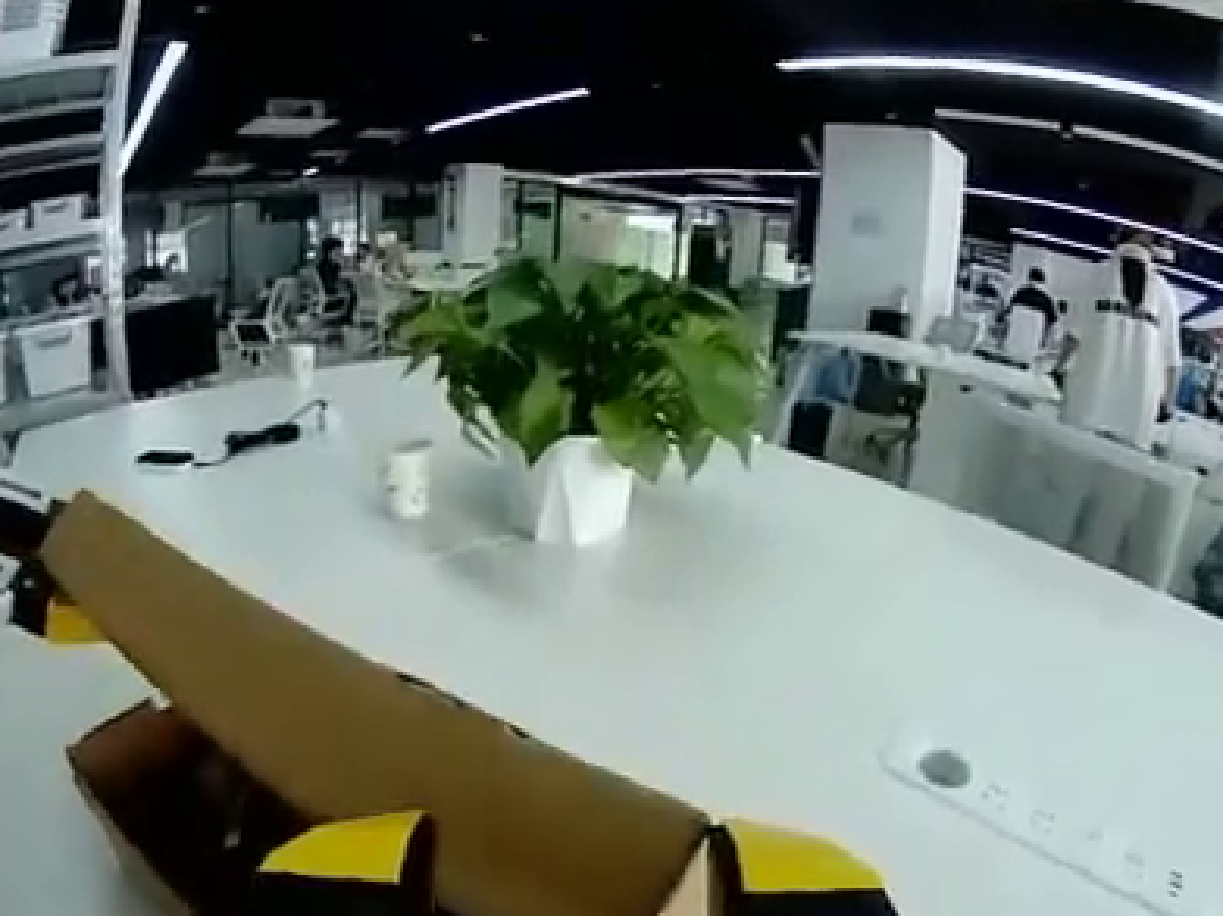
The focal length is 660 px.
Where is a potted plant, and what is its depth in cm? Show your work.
Pixel: (608, 370)
Edges: (528, 260), (653, 477)
Size in pixels = sqrt((653 - 528)^2 + (477 - 260)^2) = 250 px
True size: about 23.6 cm
Distance from the camera = focal length * true size / size in pixels = 660 * 23.6 / 250 = 62.3 cm
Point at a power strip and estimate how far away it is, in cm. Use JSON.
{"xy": [1018, 823], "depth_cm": 33.0}
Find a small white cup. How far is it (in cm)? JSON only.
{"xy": [405, 470], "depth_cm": 72.9}
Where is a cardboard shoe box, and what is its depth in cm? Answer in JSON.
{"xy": [573, 870], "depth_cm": 10.3}
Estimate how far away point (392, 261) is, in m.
5.727
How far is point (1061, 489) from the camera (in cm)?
83.2
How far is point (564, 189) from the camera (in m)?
5.986
